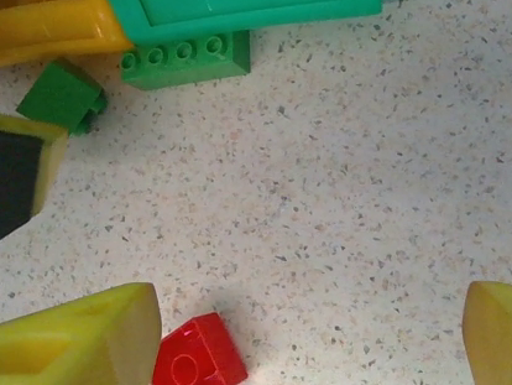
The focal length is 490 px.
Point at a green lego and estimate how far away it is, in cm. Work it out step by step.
Location: (67, 98)
Edges: (36, 81), (92, 120)
Apparent size = √((92 - 36)² + (120 - 81)²) = 68 px
Actual size ≈ 3.6 cm
Distance from the camera = focal length · actual size / apparent size = 490 · 3.6 / 68 = 25.9 cm
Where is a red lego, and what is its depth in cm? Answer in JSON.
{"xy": [198, 360], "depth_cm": 19.6}
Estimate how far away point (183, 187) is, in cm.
24.1
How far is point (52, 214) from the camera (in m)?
0.264
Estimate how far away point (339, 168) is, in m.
0.218
